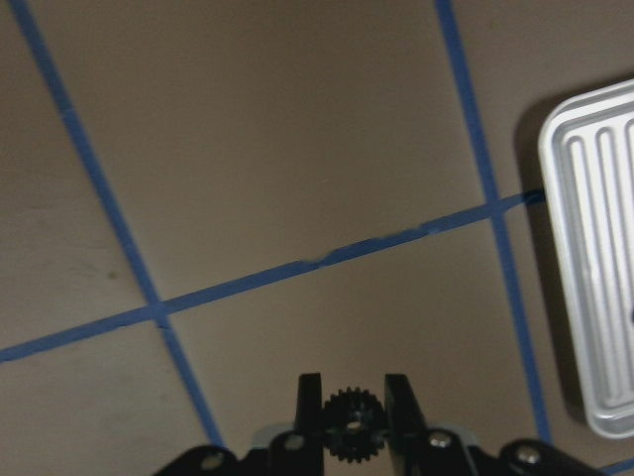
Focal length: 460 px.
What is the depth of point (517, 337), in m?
0.336
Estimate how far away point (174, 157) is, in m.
0.291
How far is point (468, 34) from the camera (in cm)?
28.2
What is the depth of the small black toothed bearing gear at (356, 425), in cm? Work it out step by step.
Actual size ≈ 1.7 cm
Opposite edges: (325, 425), (385, 425)
Apparent size = 385 - 325 = 60 px
Distance from the camera = focal length × actual size / apparent size = 460 × 1.7 / 60 = 13.0 cm
